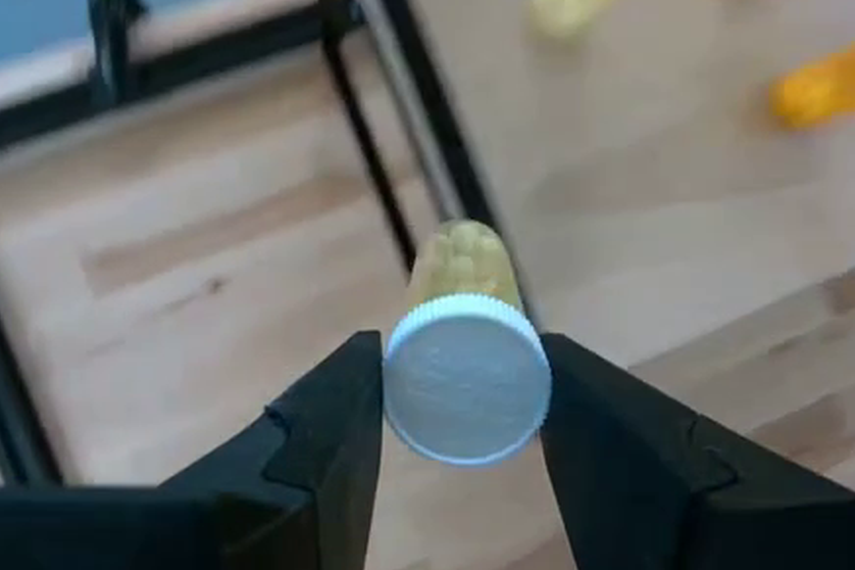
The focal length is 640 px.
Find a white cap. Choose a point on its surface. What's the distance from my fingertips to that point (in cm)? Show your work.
Where the fingertips would meet: at (470, 365), depth ≈ 11.0 cm
White cap: at (467, 375), depth ≈ 9.5 cm
Ahead = object depth - fingertip depth = 9.5 - 11.0 = -1.5 cm
Right of the fingertips ≈ -0.2 cm
Down from the fingertips ≈ -0.1 cm
Straight-line distance = √(ahead² + right² + down²) = √((-1.5)² + (-0.2)² + (-0.1)²) = 1.5 cm
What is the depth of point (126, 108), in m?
0.35
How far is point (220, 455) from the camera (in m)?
0.06
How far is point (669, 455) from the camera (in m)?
0.07
